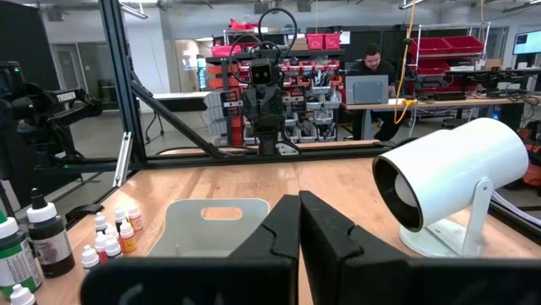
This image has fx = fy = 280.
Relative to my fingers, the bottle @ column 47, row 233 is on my left.
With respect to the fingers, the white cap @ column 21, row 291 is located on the left.
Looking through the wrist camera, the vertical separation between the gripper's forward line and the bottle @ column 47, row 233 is 15.7cm down.
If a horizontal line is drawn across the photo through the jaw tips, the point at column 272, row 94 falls above it.
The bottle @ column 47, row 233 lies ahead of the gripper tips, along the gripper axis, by 19.1cm.
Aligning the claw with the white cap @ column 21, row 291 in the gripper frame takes 26.9cm left and 17.5cm down.
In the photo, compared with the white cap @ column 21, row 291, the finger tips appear higher.
